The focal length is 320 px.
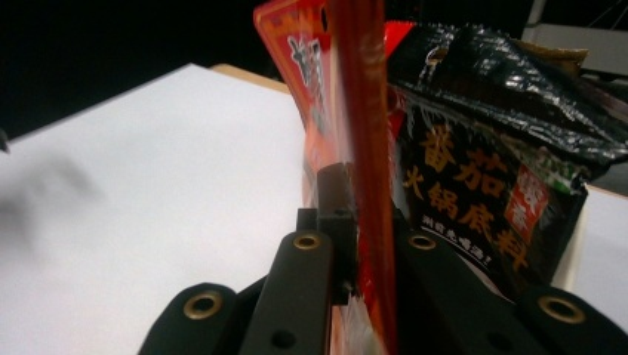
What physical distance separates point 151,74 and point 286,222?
3.936 feet

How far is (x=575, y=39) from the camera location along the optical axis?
1249 mm

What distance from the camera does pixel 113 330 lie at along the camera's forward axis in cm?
27.5

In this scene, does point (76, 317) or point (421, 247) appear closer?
point (421, 247)

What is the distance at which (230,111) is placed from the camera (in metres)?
0.55

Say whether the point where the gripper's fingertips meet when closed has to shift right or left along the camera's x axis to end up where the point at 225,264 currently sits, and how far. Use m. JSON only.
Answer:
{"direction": "left", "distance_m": 0.094}

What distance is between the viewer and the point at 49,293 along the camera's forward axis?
312 mm

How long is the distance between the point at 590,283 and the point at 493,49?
244 mm

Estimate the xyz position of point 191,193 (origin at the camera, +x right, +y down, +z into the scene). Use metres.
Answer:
(-0.151, 0.020, 0.400)

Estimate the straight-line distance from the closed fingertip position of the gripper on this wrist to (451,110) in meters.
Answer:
0.06

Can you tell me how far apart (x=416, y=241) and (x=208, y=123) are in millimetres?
504

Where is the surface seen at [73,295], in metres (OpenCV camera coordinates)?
(-0.231, 0.114, 0.307)

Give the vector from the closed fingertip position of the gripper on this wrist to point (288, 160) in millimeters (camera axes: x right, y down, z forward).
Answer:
(-42, -28, 315)

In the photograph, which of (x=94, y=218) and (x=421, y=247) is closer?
(x=421, y=247)

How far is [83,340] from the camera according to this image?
0.27m

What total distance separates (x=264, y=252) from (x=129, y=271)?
0.14m

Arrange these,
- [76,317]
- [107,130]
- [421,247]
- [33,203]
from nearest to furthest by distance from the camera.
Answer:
[421,247] < [76,317] < [33,203] < [107,130]

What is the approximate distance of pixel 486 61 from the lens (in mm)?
126

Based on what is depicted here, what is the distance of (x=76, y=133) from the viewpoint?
55.4 cm

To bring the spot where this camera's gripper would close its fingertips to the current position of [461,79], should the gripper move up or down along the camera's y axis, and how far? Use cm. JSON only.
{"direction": "up", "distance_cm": 4.6}

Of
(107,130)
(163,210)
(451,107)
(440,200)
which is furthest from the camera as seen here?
(107,130)

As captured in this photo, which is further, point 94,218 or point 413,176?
point 94,218

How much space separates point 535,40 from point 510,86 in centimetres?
159.1

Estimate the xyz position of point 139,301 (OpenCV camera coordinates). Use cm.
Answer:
(-15.9, 11.4, 29.4)

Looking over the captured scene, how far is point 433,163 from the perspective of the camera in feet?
0.51

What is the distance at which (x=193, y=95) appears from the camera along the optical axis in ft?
2.02

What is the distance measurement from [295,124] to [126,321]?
12.86 inches
